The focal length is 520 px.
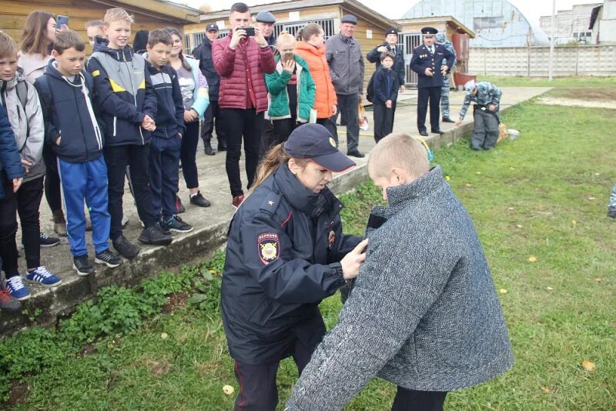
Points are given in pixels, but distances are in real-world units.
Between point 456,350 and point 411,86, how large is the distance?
22.2 metres

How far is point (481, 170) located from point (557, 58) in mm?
30302

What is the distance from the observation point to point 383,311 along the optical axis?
5.73 feet

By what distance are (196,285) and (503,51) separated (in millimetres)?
37375

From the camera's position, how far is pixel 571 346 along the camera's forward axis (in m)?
3.79

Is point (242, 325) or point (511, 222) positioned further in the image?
point (511, 222)

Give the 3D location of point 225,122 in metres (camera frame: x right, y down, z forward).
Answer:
(-0.84, -0.85, 5.37)

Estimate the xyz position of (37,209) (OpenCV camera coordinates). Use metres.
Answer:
(-1.95, 0.03, 3.76)

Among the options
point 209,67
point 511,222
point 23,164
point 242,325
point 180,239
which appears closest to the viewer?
point 242,325

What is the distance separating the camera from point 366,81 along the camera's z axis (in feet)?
56.6

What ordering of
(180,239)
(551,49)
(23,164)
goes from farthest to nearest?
(551,49) > (180,239) > (23,164)

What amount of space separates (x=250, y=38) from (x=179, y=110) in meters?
1.17

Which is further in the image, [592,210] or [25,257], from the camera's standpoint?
[592,210]

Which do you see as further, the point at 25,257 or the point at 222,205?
the point at 222,205

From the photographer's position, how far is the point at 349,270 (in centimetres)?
209

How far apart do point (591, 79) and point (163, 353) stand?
104 feet

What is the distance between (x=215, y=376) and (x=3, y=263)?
163cm

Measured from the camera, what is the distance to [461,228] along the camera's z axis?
188cm

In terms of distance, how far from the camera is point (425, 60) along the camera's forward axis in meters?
9.44

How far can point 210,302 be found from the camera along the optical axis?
4270 millimetres

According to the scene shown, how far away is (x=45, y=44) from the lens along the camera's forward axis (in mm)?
4340

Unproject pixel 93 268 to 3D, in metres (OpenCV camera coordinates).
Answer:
(-1.56, 0.46, 3.80)

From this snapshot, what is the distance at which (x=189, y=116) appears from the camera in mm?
5156
